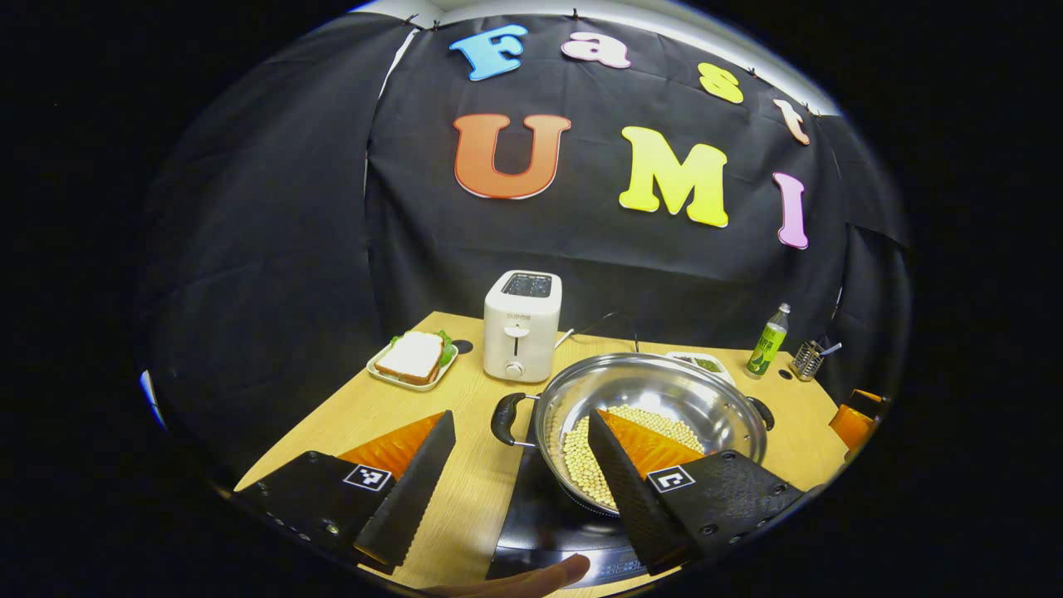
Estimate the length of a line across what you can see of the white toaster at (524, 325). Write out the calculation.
Physical size ≈ 10.8 cm
Edge pixels: (484, 321), (557, 329)
Apparent size = sqrt((557 - 484)^2 + (329 - 321)^2) = 73 px
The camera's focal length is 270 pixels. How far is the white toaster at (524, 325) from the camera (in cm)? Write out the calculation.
Distance = focal length * physical size / apparent size = 270 * 10.8 / 73 = 39.9 cm
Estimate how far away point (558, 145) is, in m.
0.568
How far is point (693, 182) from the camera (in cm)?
56.5
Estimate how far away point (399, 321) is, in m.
0.728
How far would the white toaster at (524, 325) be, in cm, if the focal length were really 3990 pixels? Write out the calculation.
Distance = focal length * physical size / apparent size = 3990 * 10.8 / 73 = 590.3 cm
